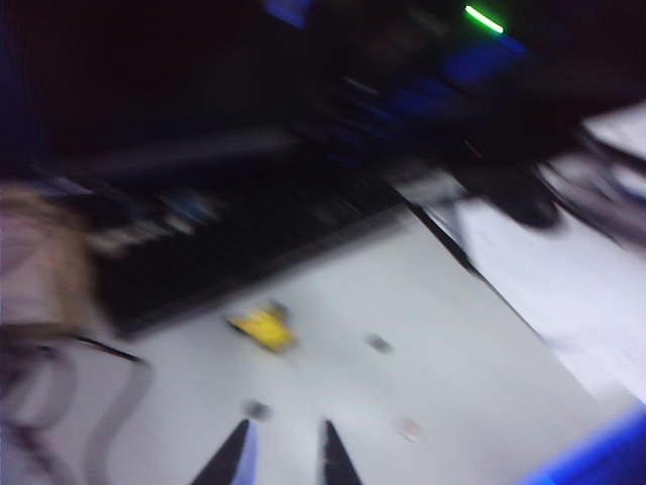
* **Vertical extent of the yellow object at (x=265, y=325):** 0.024 m.
